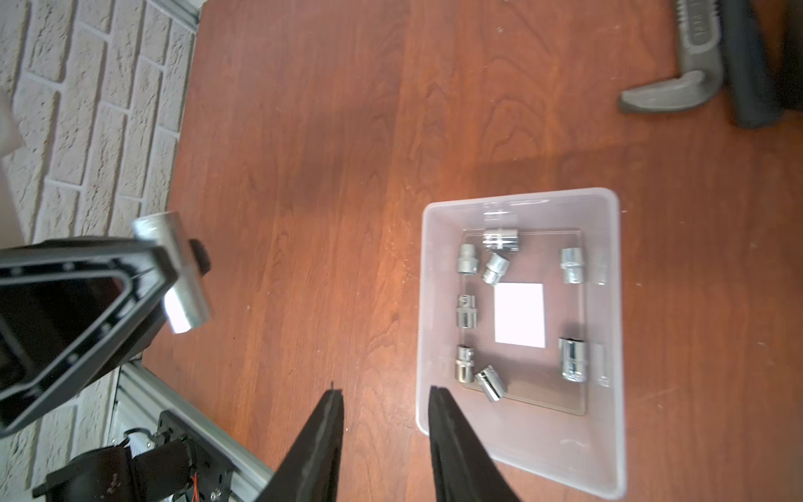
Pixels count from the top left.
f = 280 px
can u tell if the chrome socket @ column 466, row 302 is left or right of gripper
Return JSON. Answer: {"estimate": "right"}
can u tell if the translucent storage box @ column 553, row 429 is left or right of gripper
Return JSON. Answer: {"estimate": "right"}
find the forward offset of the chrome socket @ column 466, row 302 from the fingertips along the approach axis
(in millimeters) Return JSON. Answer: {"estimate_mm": 134}
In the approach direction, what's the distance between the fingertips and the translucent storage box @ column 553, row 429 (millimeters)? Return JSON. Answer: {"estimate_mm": 66}
